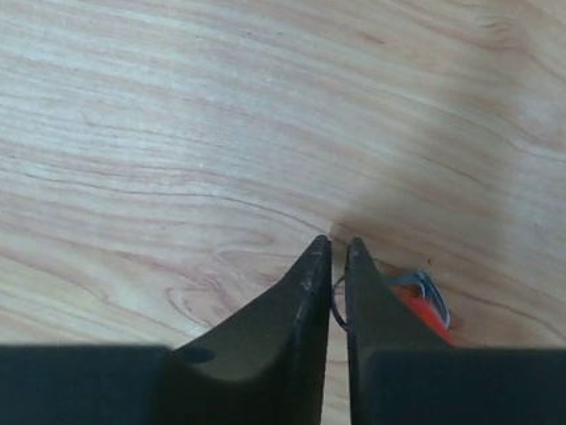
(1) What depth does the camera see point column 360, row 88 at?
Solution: 14.0 cm.
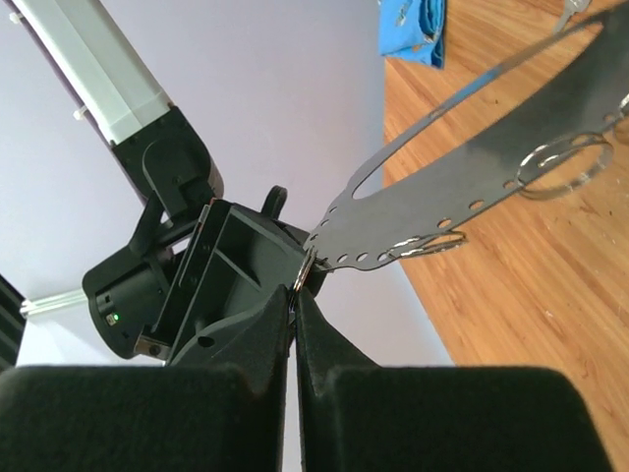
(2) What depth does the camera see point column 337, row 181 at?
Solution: 103.3 cm.
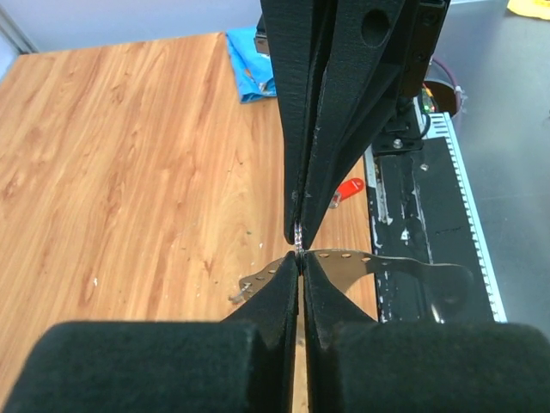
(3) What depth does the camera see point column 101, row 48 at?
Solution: 79.4 cm.
